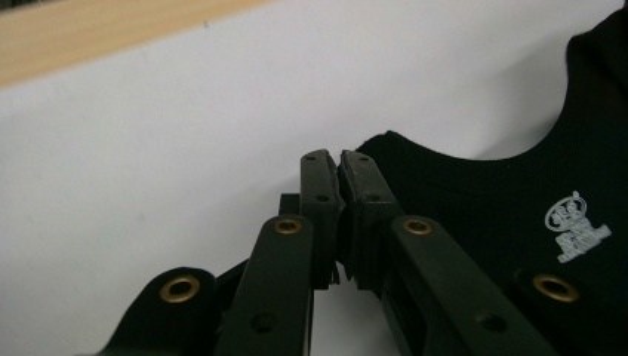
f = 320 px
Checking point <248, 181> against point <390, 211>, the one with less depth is point <390, 211>.
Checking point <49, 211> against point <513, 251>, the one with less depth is point <513, 251>.
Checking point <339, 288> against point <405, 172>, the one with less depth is point <405, 172>.
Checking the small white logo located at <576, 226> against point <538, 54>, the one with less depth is the small white logo located at <576, 226>.
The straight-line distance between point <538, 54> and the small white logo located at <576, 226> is 6 inches.
